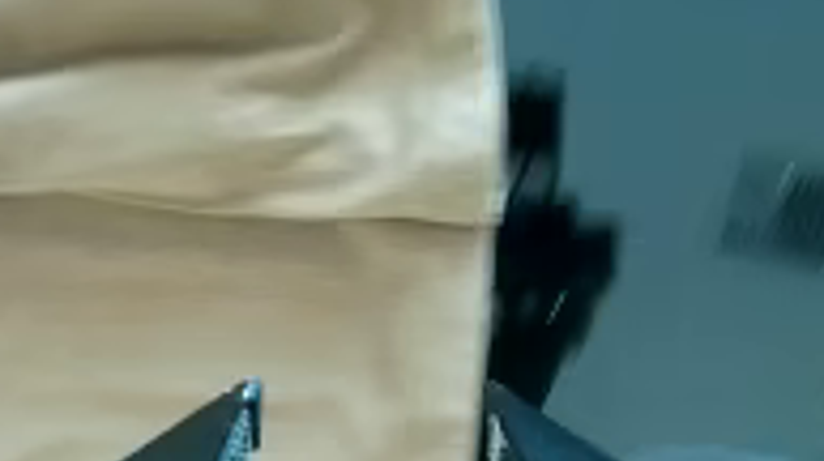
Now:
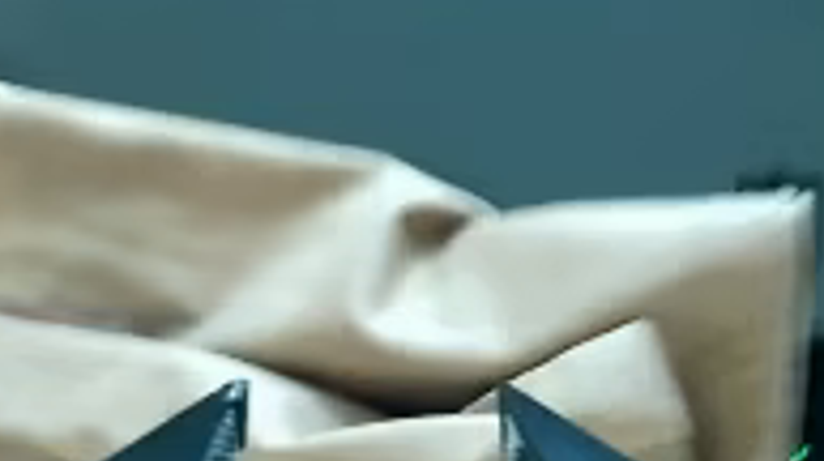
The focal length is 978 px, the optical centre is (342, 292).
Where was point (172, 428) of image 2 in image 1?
on the gripper
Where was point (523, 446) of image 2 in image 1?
on the gripper
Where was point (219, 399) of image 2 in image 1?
on the gripper
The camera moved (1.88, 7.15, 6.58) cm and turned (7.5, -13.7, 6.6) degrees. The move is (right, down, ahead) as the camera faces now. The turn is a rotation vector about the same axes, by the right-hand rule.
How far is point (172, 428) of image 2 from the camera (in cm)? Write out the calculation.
Same point in image 1: it moves with the camera, so can't triangulate
Estimated depth ≈ 14.3 cm
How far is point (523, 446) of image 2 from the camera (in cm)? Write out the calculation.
Same point in image 1: it moves with the camera, so can't triangulate
Estimated depth ≈ 14.5 cm
